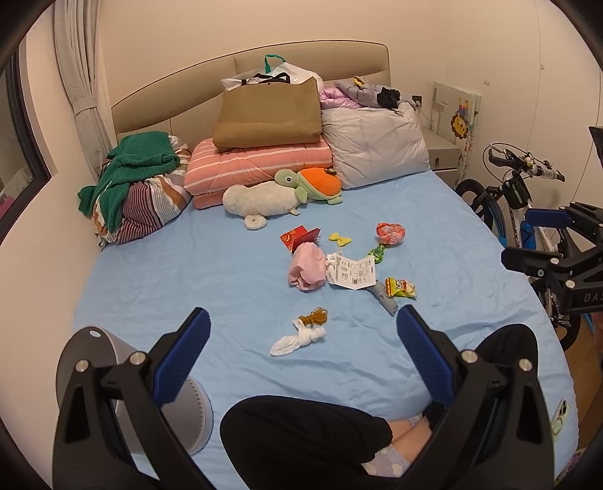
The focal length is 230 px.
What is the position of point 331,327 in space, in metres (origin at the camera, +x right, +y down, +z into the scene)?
(0.068, 0.198, 0.530)

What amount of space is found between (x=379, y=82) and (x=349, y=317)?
1.30 m

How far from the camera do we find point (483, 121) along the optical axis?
1.00 meters

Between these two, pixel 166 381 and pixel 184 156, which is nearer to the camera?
pixel 166 381

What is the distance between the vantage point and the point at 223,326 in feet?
1.82

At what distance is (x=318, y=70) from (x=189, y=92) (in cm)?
70.9

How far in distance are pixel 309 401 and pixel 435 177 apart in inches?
41.34

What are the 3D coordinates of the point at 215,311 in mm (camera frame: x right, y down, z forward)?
(-241, 186, 589)

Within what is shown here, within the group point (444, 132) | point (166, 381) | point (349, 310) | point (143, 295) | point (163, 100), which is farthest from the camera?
point (444, 132)

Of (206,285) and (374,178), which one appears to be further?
(374,178)

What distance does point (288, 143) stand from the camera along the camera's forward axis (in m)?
0.84

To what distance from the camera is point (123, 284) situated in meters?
0.69

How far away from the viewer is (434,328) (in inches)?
18.90

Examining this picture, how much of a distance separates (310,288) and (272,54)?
1.07m

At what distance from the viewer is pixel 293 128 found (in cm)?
78.4

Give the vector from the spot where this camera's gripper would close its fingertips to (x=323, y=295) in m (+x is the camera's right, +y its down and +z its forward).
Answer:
(0.054, 0.098, 0.464)

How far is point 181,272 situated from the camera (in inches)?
27.63

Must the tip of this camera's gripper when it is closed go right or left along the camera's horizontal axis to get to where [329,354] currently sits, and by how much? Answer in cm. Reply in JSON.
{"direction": "right", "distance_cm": 6.0}

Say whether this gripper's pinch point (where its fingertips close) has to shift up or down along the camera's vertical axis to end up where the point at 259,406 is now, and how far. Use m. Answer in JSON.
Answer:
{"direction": "down", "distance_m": 0.243}

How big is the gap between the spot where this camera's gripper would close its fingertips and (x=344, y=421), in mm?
345

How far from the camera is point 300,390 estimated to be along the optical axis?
0.43 meters

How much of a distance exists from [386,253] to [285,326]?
0.37 m

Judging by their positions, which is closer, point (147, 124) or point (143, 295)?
point (143, 295)

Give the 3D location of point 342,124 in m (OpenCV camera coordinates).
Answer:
(0.151, -0.464, 0.804)

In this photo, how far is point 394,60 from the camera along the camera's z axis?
40.95 inches

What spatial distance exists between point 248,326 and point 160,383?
520 mm

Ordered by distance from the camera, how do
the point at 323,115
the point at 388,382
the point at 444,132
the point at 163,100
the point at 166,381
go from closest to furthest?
1. the point at 166,381
2. the point at 388,382
3. the point at 323,115
4. the point at 163,100
5. the point at 444,132
